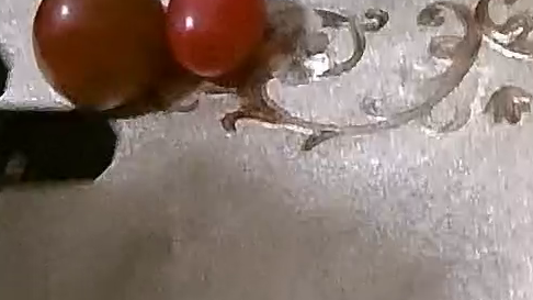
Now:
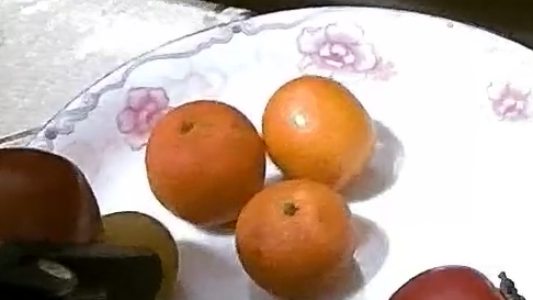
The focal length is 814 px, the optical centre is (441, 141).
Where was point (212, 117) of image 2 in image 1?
out of view
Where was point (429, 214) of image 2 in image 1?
out of view
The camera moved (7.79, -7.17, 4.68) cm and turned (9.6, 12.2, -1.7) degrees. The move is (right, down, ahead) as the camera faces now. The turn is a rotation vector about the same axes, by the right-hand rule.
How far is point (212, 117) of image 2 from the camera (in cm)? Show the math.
In image 1: out of view, so can't triangulate
Estimated depth ≈ 21.8 cm
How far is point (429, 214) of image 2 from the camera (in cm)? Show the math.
In image 1: out of view, so can't triangulate
Estimated depth ≈ 22.8 cm
